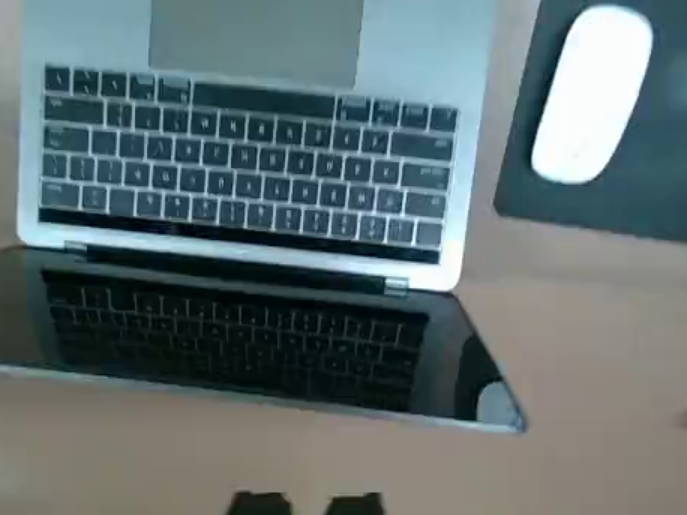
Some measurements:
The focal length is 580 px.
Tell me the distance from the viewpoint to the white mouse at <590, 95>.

399 millimeters

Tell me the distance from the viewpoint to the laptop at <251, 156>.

391 millimeters

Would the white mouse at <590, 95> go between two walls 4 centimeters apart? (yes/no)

no

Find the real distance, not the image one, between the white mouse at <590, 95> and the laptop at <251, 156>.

238 millimeters

